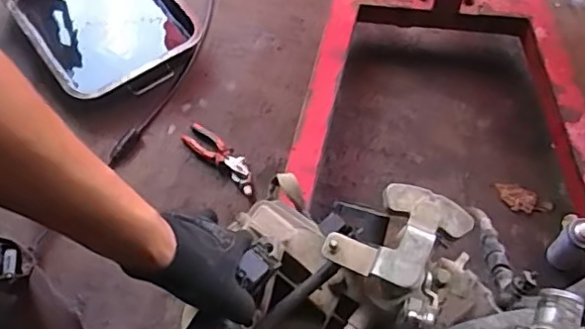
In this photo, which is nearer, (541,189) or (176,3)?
(541,189)

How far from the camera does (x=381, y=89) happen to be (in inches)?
62.27

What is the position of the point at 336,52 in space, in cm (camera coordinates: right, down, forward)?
(10.9, -27.9, 146.2)

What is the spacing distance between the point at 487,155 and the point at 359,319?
1007 millimetres

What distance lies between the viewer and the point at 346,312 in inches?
24.32

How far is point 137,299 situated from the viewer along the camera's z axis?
50.77 inches

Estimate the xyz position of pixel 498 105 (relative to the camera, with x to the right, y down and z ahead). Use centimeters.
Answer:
(52.5, -15.1, 150.8)

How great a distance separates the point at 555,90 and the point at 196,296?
1.209 metres

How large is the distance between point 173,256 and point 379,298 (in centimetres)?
22.1

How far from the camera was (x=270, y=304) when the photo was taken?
60.4 centimetres

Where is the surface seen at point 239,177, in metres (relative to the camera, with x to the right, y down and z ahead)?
(-0.127, 0.032, 1.417)

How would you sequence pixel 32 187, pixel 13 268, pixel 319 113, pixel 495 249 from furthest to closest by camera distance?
1. pixel 319 113
2. pixel 495 249
3. pixel 13 268
4. pixel 32 187

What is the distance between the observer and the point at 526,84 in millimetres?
1527

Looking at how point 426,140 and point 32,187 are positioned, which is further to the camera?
point 426,140

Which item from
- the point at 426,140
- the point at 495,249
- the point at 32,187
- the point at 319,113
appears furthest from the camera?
the point at 426,140

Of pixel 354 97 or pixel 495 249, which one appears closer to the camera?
pixel 495 249

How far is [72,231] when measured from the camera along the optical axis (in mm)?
437

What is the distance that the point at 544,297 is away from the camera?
0.477 m

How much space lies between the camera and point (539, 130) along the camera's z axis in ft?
4.802

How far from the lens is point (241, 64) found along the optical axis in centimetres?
159.7

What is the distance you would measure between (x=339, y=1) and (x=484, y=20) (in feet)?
1.244

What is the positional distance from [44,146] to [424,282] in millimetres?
352

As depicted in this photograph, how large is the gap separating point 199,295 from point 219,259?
0.117 ft
